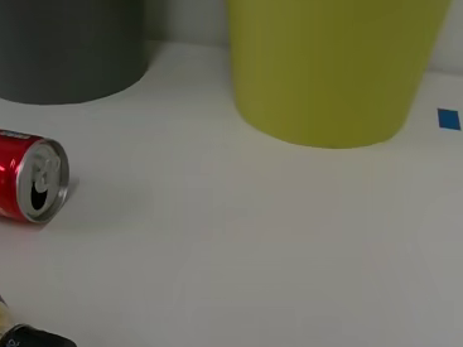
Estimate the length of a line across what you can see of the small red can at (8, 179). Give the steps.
True size ~ 5.1 cm
Endpoints: (2, 216), (17, 133)
Size in the image = sqrt((17 - 2)**2 + (216 - 133)**2) = 84 px
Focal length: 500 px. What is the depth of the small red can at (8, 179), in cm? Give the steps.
Distance = focal length * true size / size in the image = 500 * 5.1 / 84 = 30.4 cm
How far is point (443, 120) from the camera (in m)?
0.45
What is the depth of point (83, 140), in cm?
38.8
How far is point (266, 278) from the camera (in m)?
0.29
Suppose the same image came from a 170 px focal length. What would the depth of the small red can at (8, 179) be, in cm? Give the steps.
Distance = focal length * true size / size in the image = 170 * 5.1 / 84 = 10.3 cm
